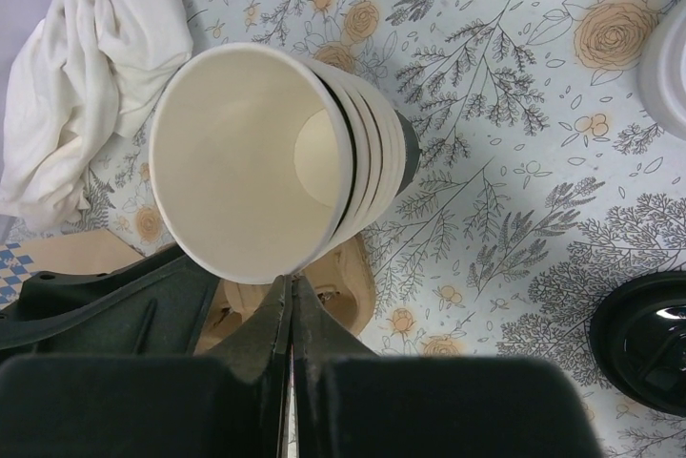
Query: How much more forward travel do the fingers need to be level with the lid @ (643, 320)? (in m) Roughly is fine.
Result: about 0.03m
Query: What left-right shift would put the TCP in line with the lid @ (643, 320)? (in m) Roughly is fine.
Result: right 0.21m
